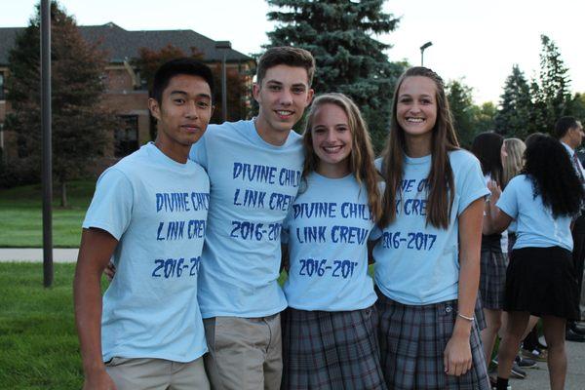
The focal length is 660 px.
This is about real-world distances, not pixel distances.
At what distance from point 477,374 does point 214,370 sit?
120cm

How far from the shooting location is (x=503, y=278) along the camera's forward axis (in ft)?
17.4

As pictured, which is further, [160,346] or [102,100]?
[102,100]

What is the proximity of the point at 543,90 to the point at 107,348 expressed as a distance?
14.0m

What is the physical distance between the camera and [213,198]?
296 cm

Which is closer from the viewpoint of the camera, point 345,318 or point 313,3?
point 345,318

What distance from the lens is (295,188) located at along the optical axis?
10.2 ft

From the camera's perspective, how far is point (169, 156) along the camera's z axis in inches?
107

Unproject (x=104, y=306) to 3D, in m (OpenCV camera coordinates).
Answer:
(-0.75, 0.45, 2.63)

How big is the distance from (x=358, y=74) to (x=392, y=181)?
23.8m

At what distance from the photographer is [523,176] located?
15.9 ft

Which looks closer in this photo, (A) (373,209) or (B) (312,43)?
(A) (373,209)

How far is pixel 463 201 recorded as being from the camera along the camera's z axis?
119 inches

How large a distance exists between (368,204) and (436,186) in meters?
0.33

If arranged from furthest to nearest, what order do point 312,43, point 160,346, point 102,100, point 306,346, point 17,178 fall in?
point 17,178 > point 102,100 > point 312,43 > point 306,346 > point 160,346

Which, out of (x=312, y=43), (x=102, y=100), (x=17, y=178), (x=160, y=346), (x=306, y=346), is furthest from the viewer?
(x=17, y=178)

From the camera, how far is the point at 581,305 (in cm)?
843

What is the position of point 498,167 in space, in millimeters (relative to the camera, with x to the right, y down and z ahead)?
(1754, -236, 5590)

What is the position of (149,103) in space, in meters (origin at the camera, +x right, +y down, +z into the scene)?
(-0.62, -0.40, 2.85)

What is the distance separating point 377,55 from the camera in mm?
27016

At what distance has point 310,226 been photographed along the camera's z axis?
3.06 metres

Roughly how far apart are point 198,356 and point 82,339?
53cm

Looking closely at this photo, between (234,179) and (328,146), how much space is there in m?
0.49
